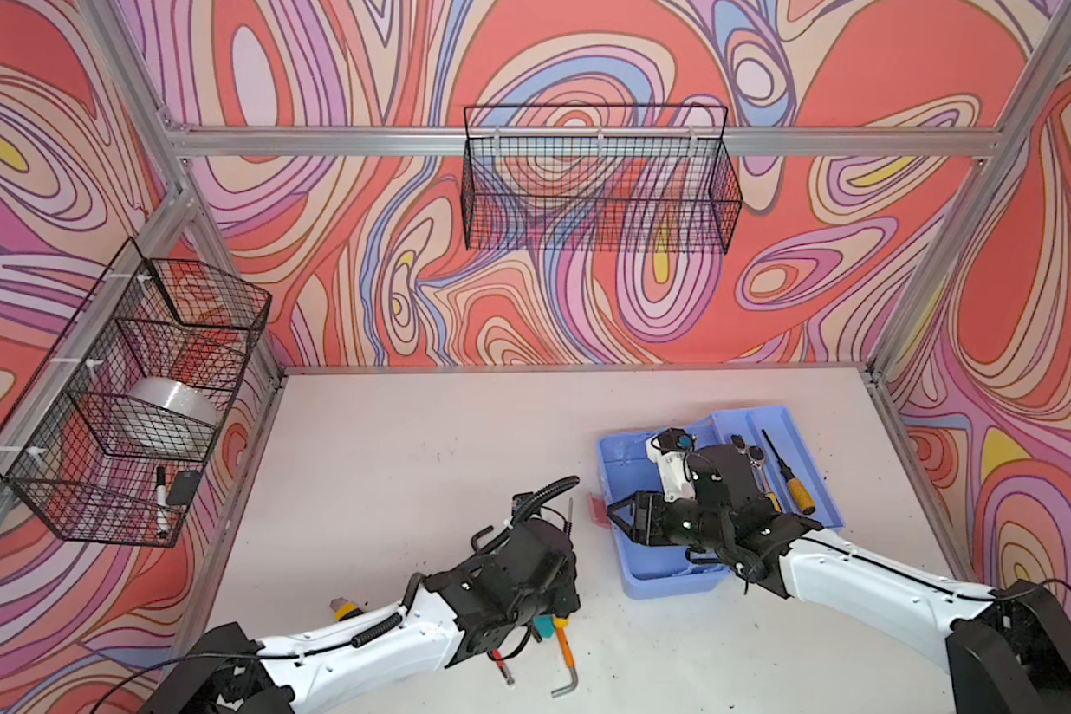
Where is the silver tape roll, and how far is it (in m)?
(172, 392), 0.755 m
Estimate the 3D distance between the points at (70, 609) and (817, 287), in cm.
122.4
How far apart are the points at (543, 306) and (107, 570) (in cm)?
78.0
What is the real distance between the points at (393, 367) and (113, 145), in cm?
56.4
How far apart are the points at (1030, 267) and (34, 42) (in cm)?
126.0
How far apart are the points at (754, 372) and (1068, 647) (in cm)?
85.7
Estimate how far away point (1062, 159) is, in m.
0.842
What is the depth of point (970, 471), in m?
1.022
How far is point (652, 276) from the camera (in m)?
1.132
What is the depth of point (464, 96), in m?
0.902
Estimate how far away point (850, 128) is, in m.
0.942
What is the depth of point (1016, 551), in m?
0.913
